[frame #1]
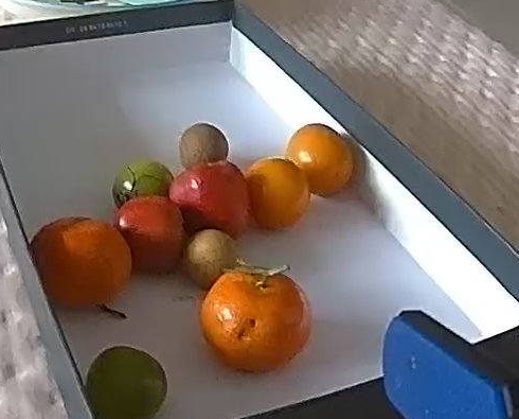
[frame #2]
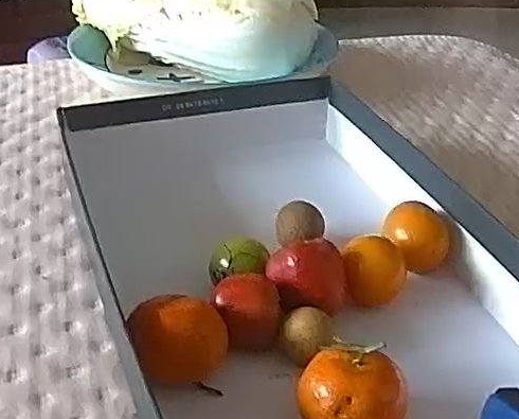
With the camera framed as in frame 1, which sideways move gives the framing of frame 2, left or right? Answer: left
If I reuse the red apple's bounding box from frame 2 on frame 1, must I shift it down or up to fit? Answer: up
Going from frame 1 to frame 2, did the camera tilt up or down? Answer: up
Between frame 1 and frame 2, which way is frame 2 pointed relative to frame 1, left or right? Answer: left
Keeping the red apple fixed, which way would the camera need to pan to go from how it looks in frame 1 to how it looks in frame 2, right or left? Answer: left
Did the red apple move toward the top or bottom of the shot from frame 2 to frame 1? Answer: top
